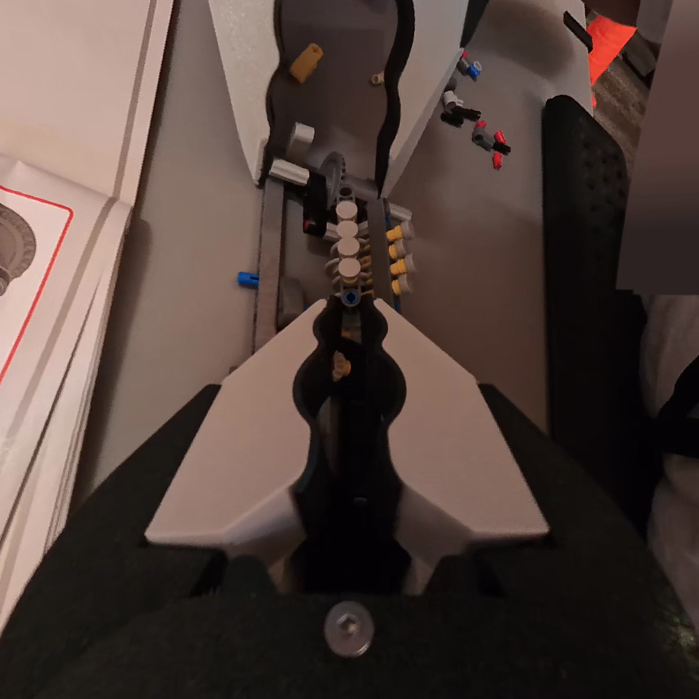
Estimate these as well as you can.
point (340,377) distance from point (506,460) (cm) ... 8.7
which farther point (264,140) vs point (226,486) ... point (264,140)
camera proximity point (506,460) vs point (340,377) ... point (506,460)
